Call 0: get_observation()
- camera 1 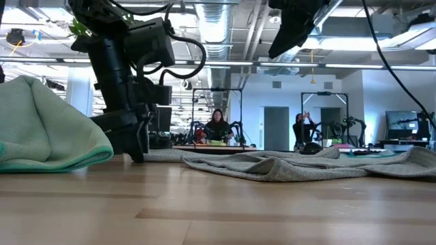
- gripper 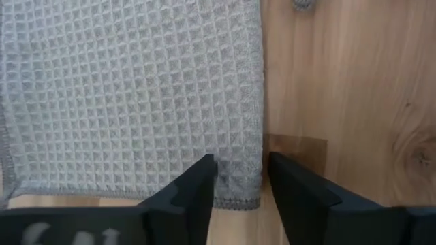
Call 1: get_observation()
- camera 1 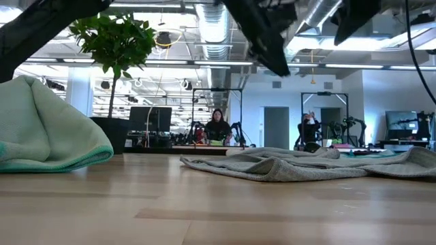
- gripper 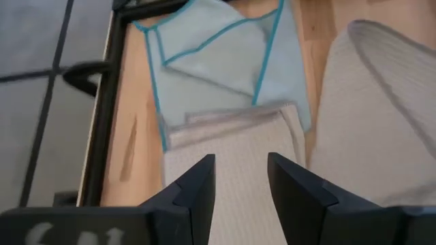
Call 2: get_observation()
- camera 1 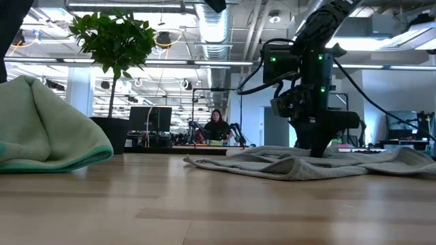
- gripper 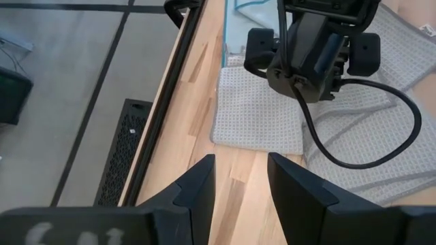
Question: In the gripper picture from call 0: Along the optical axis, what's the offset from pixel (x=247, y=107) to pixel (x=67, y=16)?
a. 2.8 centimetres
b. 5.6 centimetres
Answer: a. 2.8 centimetres

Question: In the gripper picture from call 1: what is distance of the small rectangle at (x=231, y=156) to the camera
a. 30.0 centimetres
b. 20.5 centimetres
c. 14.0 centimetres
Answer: a. 30.0 centimetres

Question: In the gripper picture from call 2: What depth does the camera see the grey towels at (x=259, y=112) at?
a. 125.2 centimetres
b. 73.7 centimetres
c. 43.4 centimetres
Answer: c. 43.4 centimetres

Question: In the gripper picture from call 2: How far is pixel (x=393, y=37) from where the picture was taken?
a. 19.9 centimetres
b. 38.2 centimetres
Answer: b. 38.2 centimetres

